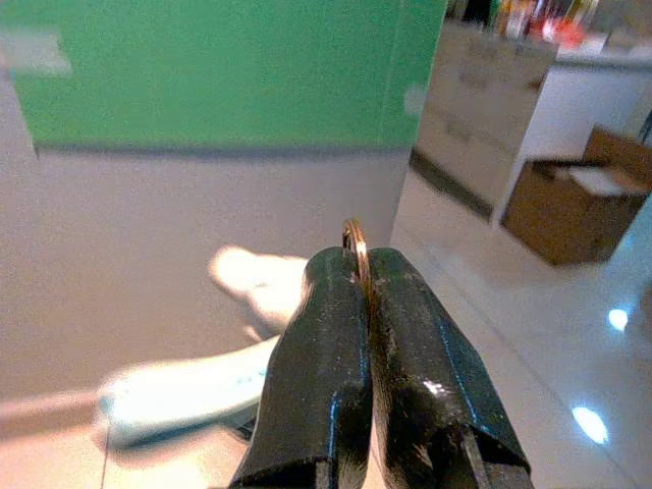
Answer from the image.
Q: Is pixel (38, 62) nearer the camera than pixel (608, 454), or is it the reverse?
A: Should be pixel (38, 62).
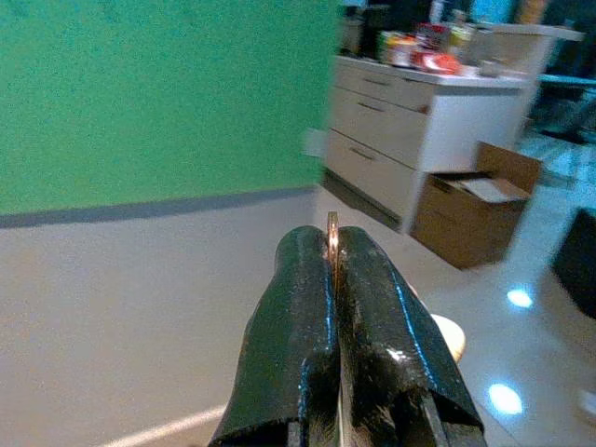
Q: Is pixel (382, 258) nearer the camera than pixel (200, 21), or is it the reverse?
A: Should be pixel (382, 258).
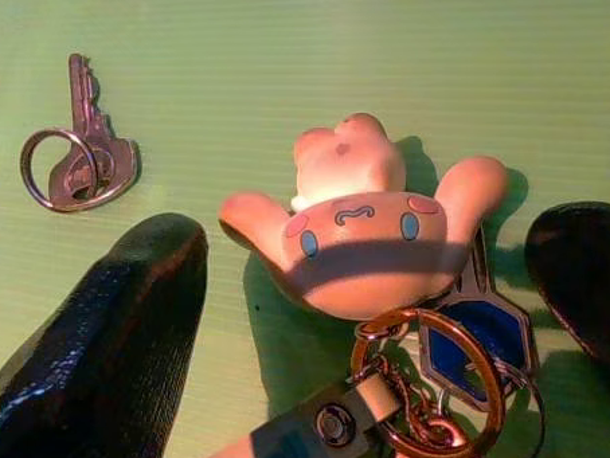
Q: Is pixel (325, 69) nearer the camera than pixel (302, 160), or is it the reverse?
A: Should be pixel (302, 160).
